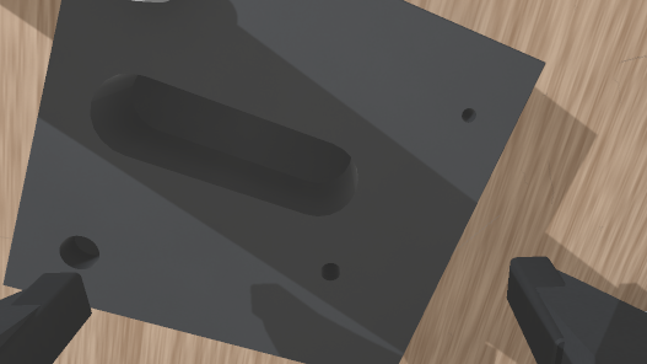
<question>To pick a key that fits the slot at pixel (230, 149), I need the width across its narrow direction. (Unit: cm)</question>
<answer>3</answer>
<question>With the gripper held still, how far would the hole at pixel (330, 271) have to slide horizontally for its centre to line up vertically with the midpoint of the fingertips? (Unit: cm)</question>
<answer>3</answer>
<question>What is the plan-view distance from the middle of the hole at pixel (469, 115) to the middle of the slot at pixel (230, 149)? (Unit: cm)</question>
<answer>8</answer>
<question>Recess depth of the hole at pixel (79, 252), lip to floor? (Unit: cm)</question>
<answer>1</answer>
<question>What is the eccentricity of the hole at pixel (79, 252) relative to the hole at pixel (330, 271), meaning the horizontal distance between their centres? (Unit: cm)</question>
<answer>9</answer>
